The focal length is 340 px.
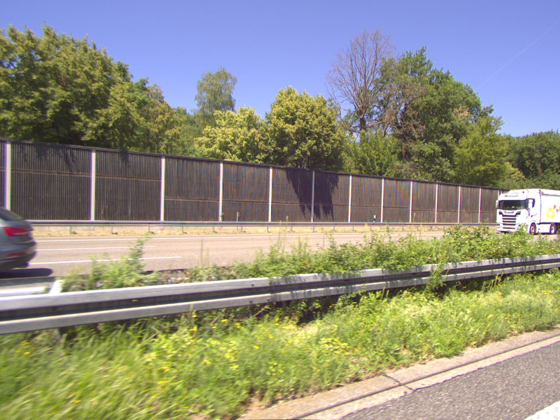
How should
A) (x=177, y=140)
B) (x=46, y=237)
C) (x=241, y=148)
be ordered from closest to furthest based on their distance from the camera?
(x=46, y=237) → (x=241, y=148) → (x=177, y=140)

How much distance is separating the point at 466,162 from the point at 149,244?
146 feet

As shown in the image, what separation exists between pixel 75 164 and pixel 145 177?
3910 mm

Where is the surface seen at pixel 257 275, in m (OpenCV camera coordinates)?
(-0.26, 0.73, 3.98)

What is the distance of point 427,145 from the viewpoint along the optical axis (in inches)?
1764

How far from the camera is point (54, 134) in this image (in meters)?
21.0

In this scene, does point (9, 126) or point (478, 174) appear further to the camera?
point (478, 174)

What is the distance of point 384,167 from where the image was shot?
112 ft

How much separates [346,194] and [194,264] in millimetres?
27488

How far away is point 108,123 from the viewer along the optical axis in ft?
69.3

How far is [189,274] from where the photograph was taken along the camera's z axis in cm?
411

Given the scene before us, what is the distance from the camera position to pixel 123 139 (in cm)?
2400

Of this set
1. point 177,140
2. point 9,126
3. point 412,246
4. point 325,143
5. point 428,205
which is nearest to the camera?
point 412,246

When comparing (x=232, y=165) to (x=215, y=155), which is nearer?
(x=232, y=165)

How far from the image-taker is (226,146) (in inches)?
1105

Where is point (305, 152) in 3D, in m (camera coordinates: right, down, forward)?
(1.99, -4.37, 27.29)

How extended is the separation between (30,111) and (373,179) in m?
26.0

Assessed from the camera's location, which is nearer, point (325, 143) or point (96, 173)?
point (96, 173)

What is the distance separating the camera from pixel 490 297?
5303 mm

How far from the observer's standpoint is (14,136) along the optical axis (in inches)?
866

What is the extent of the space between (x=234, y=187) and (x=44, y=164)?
37.7 ft

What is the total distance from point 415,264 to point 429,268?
0.28 m

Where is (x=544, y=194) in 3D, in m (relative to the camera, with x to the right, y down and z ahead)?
(24.08, -1.32, 30.82)
